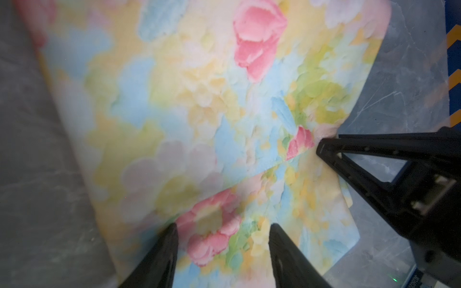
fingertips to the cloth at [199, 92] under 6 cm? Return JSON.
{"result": false}
